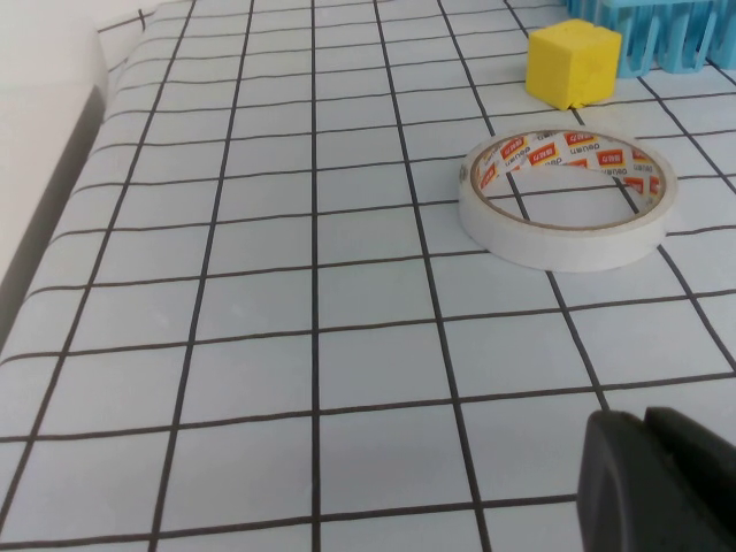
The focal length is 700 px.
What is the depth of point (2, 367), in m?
0.270
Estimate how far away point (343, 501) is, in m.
0.213
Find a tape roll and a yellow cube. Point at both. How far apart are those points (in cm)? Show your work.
Tape roll: at (522, 242), depth ≈ 28.7 cm
Yellow cube: at (573, 54), depth ≈ 37.0 cm
Gap in the image plane ≈ 11.2 cm
Depth gap = 37.0 - 28.7 = 8.3 cm
Straight-line distance = sqrt(gap in the image plane^2 + depth gap^2) = sqrt(11.2^2 + 8.3^2) = 13.9 cm
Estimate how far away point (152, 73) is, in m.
0.484
